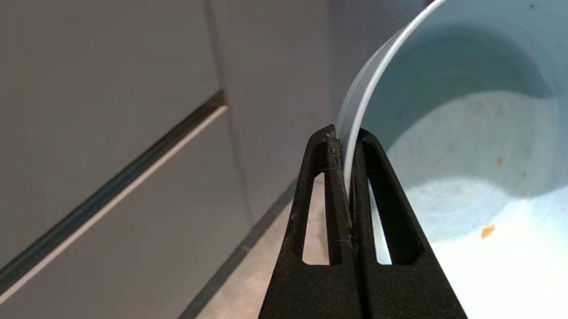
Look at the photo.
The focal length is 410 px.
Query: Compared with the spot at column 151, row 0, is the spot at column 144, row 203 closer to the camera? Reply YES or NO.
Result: NO
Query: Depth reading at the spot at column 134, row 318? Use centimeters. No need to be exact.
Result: Close to 57 centimeters.
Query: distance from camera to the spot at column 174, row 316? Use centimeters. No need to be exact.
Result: Roughly 67 centimeters.
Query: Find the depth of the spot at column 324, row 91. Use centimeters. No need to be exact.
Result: The depth is 81 centimeters.
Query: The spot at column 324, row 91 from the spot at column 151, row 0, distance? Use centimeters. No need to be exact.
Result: ~47 centimeters
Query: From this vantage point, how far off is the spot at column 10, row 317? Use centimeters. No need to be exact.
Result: That's 39 centimeters.
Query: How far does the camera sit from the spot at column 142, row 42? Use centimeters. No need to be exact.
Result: That's 40 centimeters.
